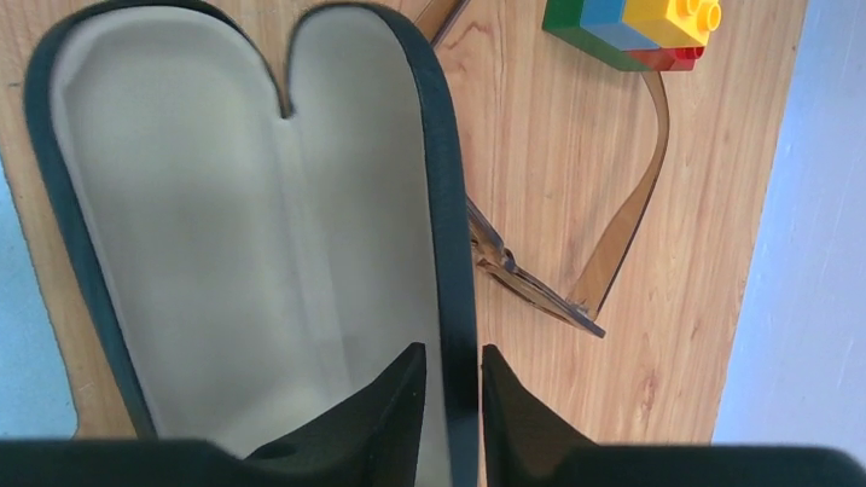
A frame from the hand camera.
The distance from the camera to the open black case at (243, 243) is 6.1 inches.
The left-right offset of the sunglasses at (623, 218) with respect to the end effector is 3.7 inches to the right.
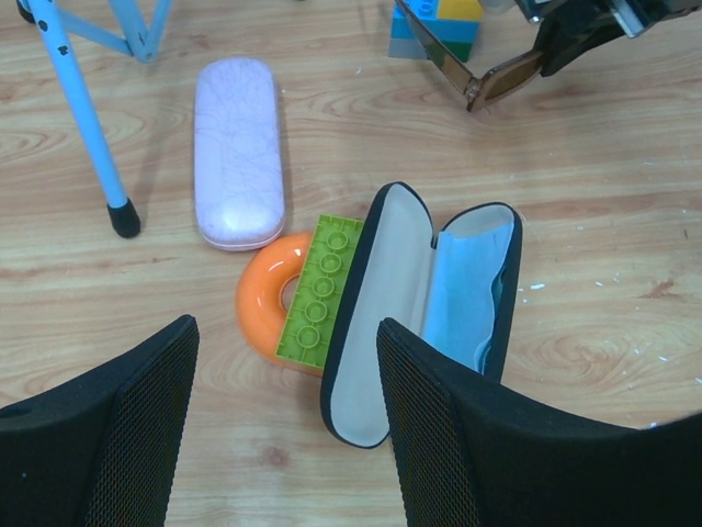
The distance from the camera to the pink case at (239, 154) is 12.7 inches.
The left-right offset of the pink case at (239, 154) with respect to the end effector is 1.3 inches to the left.
